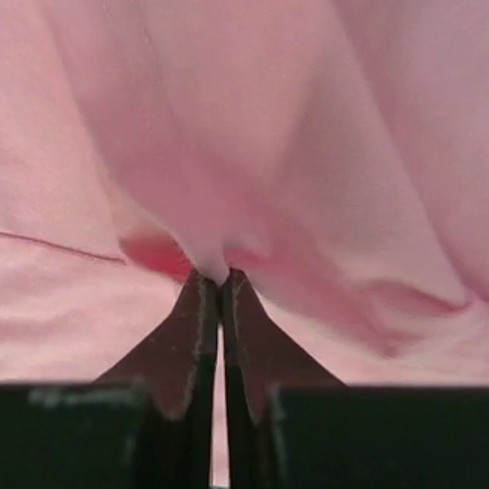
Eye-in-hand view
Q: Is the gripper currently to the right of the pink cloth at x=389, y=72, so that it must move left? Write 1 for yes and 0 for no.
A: 0
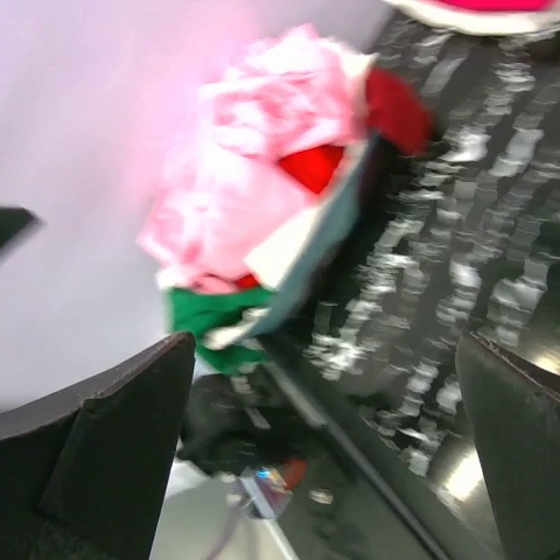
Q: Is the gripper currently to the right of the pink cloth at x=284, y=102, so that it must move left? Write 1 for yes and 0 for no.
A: 1
